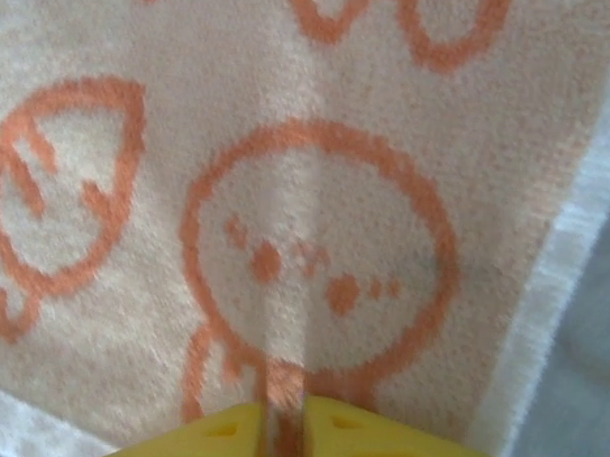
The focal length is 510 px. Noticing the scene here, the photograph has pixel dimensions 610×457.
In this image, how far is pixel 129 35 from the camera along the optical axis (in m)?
0.103

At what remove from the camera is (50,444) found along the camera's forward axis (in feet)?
0.367

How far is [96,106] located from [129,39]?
16mm

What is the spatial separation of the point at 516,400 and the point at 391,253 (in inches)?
1.29

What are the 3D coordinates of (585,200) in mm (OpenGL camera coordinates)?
(46, 5, -85)

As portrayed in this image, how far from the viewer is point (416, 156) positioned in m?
0.091

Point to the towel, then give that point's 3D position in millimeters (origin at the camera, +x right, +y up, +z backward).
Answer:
[251, 114], at (-10, 22, -98)

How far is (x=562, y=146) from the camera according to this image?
0.086m

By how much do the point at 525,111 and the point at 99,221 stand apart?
85mm

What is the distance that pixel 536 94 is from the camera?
86mm

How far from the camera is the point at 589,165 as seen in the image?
0.085 metres

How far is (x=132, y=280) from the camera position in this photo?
0.346 ft

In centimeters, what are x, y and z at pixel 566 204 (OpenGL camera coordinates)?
(4.3, 0.4, -8.6)

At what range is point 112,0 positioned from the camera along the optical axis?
0.104 metres
